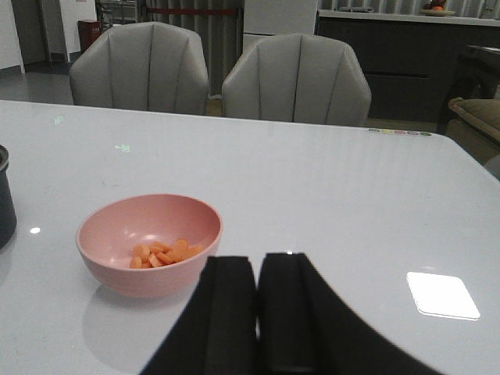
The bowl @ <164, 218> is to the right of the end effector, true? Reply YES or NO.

NO

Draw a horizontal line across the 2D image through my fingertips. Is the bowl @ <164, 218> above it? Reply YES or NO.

YES

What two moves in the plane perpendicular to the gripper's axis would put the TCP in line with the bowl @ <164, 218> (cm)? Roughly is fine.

10 to the left and 12 down

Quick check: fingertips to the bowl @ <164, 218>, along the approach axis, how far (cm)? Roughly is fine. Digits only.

28

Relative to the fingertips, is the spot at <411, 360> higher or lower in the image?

lower

